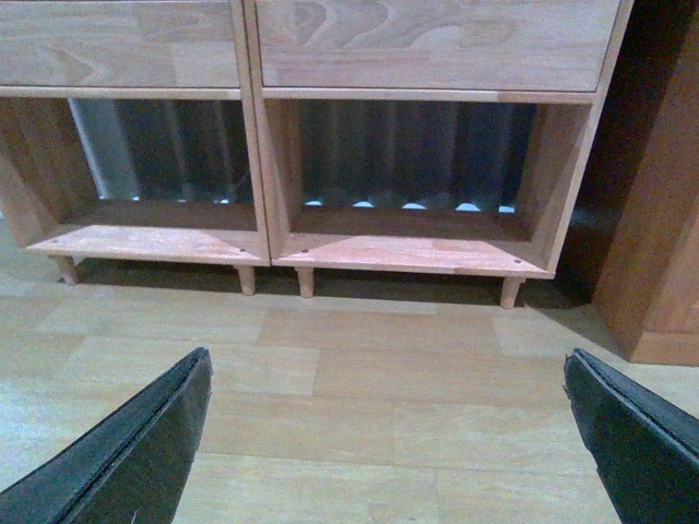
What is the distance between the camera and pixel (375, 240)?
Close to 1016 mm.
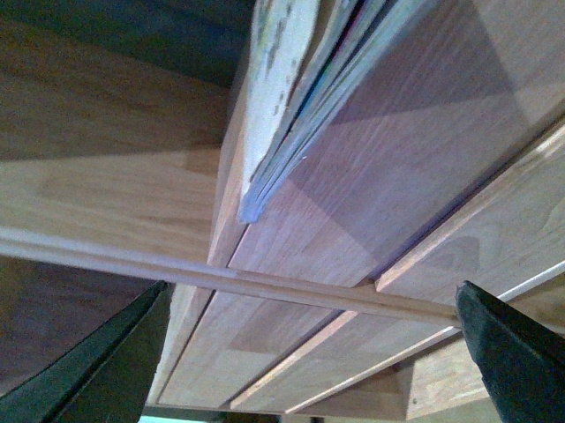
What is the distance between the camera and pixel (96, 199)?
Close to 311 mm.
